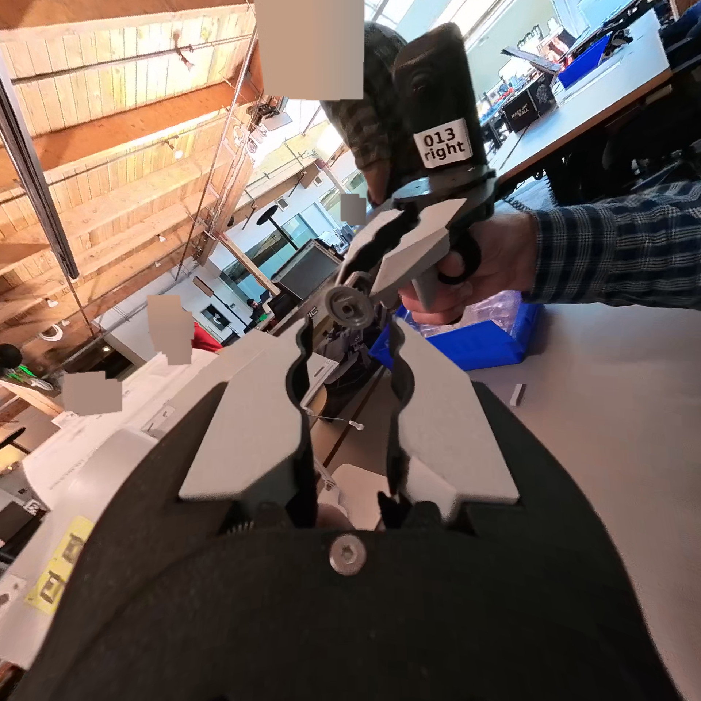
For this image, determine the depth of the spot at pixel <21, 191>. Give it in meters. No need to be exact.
2.99 meters
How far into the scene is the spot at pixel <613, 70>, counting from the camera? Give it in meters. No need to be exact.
1.47 meters
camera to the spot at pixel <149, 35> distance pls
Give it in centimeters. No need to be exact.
269 centimeters
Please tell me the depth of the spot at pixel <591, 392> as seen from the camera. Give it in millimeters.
354 millimeters
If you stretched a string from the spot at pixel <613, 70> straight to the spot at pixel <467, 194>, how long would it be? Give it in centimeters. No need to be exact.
219 centimeters
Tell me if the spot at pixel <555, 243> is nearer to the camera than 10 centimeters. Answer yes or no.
no
